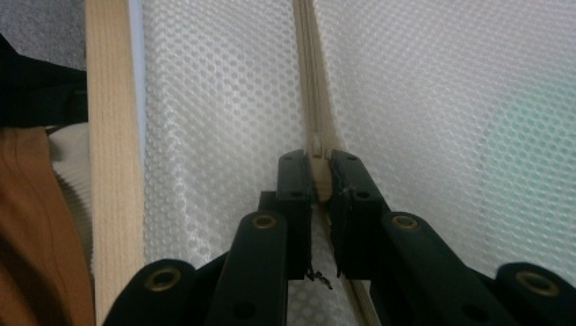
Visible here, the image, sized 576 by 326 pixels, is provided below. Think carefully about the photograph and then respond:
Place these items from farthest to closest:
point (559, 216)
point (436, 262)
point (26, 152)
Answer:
point (26, 152), point (559, 216), point (436, 262)

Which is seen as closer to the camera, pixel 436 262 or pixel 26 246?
pixel 436 262

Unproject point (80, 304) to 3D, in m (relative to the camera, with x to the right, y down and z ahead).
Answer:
(-0.107, 0.074, 0.152)

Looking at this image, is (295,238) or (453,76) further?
(453,76)

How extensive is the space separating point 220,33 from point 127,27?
0.196ft

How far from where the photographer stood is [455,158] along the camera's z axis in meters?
0.127

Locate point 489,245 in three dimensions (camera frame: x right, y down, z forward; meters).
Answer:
(0.078, 0.031, 0.112)

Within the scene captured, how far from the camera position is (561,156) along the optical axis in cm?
12.0

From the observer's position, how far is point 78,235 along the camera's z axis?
0.518ft

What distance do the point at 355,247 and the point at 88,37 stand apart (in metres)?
0.164

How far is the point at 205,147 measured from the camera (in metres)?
0.119

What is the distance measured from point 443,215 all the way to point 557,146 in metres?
0.056

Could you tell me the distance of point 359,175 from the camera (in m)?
0.083

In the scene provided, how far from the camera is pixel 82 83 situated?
306 mm

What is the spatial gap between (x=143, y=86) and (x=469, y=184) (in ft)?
0.475

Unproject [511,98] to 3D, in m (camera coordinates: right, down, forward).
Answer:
(0.102, -0.030, 0.132)

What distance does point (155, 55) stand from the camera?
0.415 feet

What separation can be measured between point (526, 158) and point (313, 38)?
0.343 ft

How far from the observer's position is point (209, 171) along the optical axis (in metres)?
0.116

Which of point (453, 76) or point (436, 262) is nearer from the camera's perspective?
point (436, 262)

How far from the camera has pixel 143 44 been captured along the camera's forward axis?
129mm

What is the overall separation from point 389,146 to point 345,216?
6.2cm

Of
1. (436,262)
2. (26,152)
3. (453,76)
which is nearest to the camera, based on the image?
(436,262)
